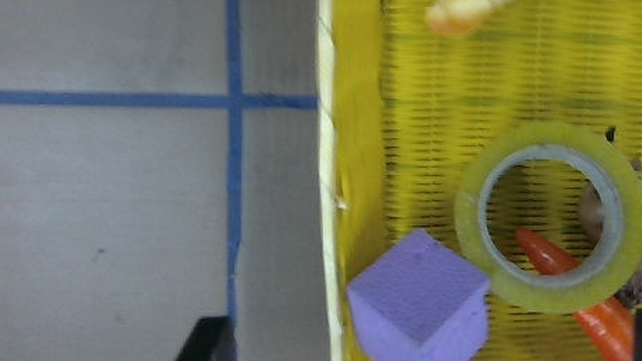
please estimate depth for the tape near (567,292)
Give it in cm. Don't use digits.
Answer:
thirty-eight centimetres
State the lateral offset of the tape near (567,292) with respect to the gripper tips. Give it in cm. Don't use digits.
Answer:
nine centimetres to the right
